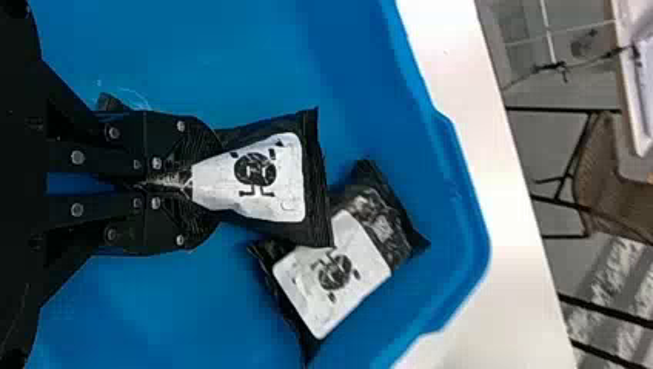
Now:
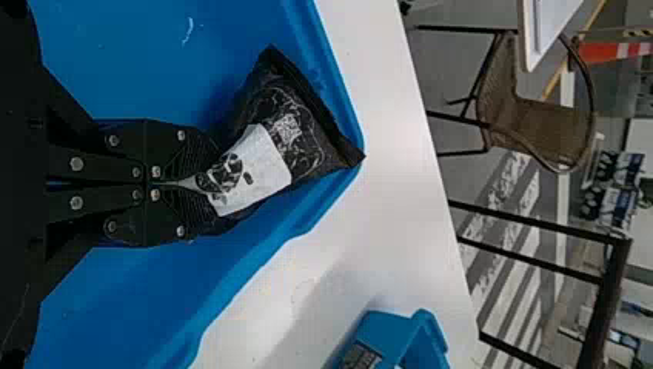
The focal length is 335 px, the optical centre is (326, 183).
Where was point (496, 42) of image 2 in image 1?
[591, 122]
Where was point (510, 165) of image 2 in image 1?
[617, 252]
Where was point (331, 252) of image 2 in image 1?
[439, 345]
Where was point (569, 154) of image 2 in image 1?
out of view
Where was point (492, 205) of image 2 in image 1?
[597, 298]
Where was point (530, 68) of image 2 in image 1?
[641, 153]
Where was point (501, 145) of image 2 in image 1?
[606, 231]
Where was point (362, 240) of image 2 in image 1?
[469, 335]
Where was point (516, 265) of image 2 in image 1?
out of view
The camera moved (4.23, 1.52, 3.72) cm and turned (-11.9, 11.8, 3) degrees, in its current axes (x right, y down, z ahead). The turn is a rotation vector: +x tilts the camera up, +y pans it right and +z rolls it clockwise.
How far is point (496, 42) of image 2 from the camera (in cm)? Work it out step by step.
In image 1: (591, 122)
Lens distortion: small
Corrected for the turn = (591, 122) rotated by (11.9, -11.8, -3) degrees = (500, 48)
Disparity in y = 48 − 42 = 6 px, too small to triangulate
Depth ≈ 135.5 cm
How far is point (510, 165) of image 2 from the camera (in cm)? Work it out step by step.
In image 1: (617, 252)
Lens distortion: small
Corrected for the turn = (617, 252) rotated by (11.9, -11.8, -3) degrees = (511, 165)
Disparity in x = 511 − 510 = 1 px, too small to triangulate
Depth ≈ 309.9 cm
